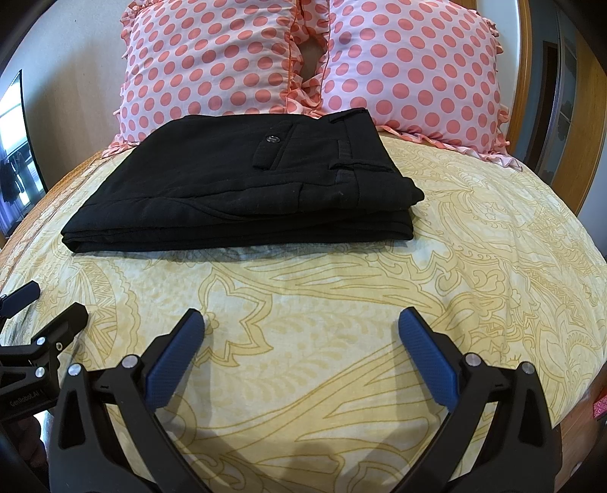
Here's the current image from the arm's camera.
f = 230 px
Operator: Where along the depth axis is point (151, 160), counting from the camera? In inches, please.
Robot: about 8.4 inches
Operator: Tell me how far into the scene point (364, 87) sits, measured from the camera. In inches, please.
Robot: about 12.5 inches
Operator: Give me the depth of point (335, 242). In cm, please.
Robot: about 14.7 centimetres
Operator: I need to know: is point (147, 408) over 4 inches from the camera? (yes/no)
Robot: no
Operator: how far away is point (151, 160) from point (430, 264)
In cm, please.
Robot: about 28.8 centimetres
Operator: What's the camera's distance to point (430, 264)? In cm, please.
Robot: about 13.0 centimetres
